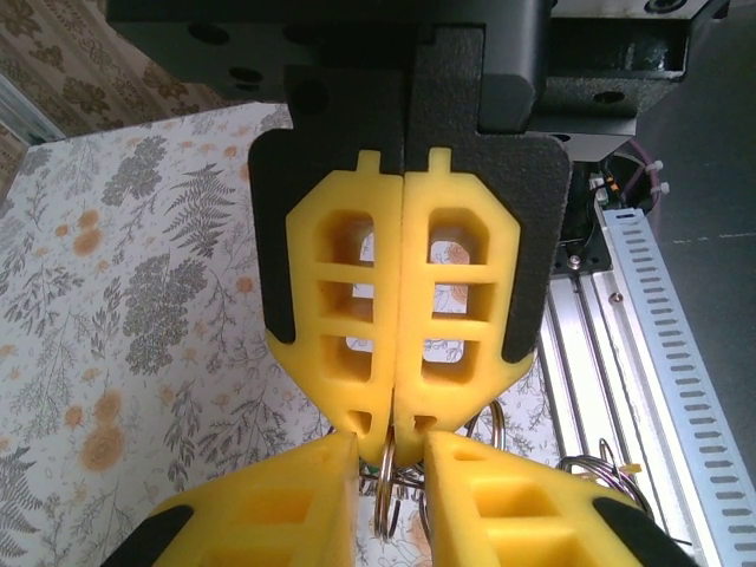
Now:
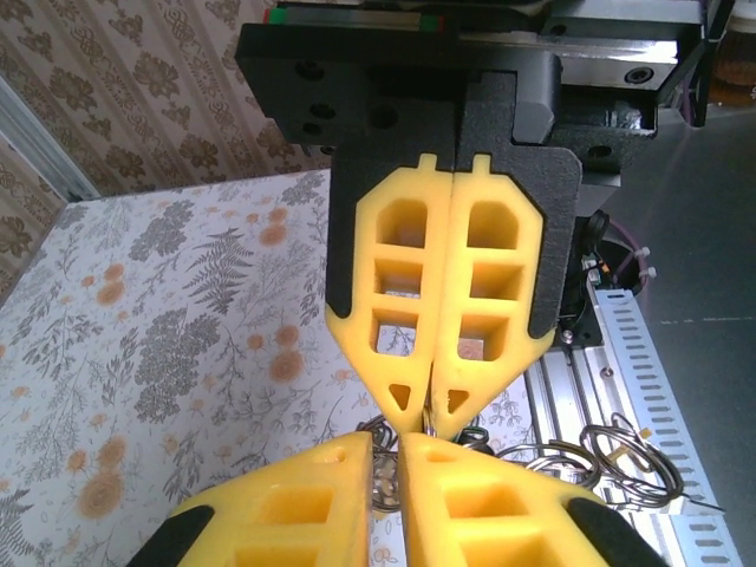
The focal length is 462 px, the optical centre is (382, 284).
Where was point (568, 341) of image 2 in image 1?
[575, 267]
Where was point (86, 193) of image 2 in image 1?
[49, 134]
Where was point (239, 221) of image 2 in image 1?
[216, 155]
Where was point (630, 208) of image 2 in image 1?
[641, 118]
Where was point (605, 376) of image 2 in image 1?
[614, 302]
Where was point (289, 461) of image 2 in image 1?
on the gripper
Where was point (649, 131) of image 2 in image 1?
moved
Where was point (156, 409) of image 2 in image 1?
[148, 360]
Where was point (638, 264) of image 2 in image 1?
[650, 179]
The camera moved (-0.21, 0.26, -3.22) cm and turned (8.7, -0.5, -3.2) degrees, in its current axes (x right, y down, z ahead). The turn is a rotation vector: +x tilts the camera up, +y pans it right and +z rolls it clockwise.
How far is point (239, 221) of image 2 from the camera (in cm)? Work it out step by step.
Match in image 1: (216, 155)
Lens distortion: small
Without the rotation = (216, 155) rotated by (-8.7, 0.5, 3.2) degrees = (231, 220)
Shift in x = 231 - 239 = -8 px, too small to triangulate
Depth by eye ≈ 68.7 cm
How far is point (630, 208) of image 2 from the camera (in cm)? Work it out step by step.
Match in image 1: (641, 118)
Lens distortion: small
Without the rotation = (641, 118) rotated by (-8.7, 0.5, 3.2) degrees = (643, 207)
Shift in x = 643 - 630 = 13 px
Pixels from centre = 643 - 382 = 261 px
Depth = (focal length × move right - pixels from centre × move ahead) / shift = (462 × (-0.21) - 261 × (-3.22)) / 13 = (-97.02 - (-840.42)) / 13 = 743.4 / 13 = 57.2 cm
